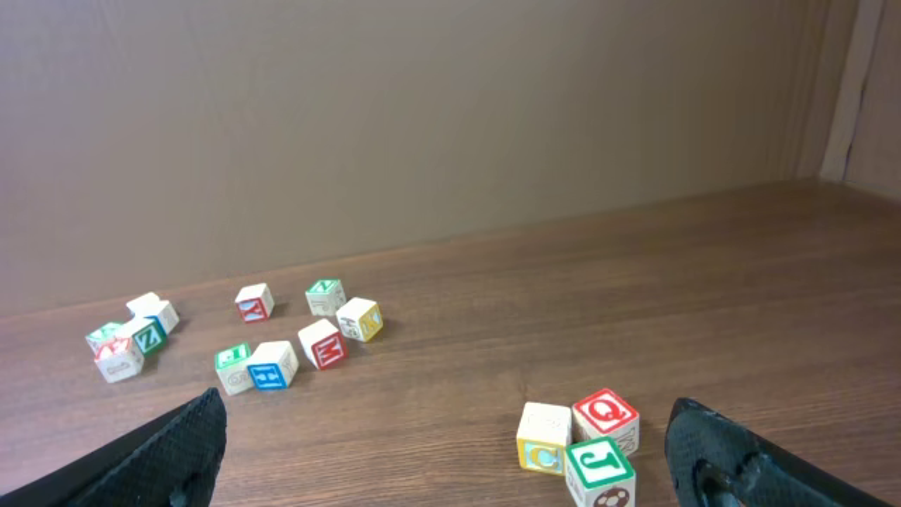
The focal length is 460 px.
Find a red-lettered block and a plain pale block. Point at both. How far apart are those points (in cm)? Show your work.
Red-lettered block: at (324, 344), depth ≈ 41.3 cm
Plain pale block: at (545, 423), depth ≈ 28.5 cm
Difference in the image plane ≈ 17.4 cm
Depth difference = 41.3 - 28.5 = 12.8 cm
Distance = √(difference in the image plane² + depth difference²) = √(17.4² + 12.8²) = 21.6 cm
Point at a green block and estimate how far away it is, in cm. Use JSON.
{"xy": [230, 357], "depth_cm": 40.8}
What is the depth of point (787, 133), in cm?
60.2
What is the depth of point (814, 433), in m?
0.281
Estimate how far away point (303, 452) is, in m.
0.334
